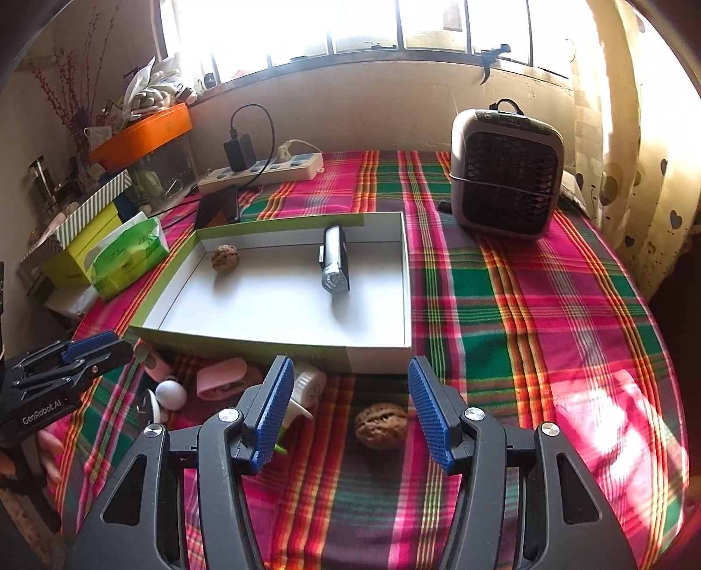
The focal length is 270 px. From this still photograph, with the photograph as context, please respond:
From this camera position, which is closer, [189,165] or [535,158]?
[535,158]

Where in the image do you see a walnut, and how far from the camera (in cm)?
(224, 258), 25.5 cm

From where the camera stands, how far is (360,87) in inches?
16.64

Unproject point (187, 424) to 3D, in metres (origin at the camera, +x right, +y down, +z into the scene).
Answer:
(-0.121, 0.098, 0.159)

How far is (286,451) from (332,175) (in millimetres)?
405

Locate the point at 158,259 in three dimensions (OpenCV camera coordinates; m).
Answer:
(-0.267, -0.049, 0.308)

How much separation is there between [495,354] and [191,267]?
317 mm

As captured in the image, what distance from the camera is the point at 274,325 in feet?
0.705

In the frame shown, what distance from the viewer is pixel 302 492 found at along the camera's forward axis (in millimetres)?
126

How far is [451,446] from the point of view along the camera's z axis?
6.6cm

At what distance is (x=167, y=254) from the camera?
0.319 metres

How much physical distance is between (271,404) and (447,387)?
0.063m

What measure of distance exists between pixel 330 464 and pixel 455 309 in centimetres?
14.8

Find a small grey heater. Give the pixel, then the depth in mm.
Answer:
(506, 173), 204 mm

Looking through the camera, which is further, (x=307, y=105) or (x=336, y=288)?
(x=307, y=105)

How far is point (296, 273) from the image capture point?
254 millimetres

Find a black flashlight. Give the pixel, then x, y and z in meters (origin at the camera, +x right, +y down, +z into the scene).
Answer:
[334, 265], at (-0.011, -0.023, 0.215)

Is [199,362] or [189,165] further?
[189,165]

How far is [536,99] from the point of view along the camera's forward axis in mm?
342

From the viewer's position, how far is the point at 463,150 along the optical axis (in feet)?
0.690
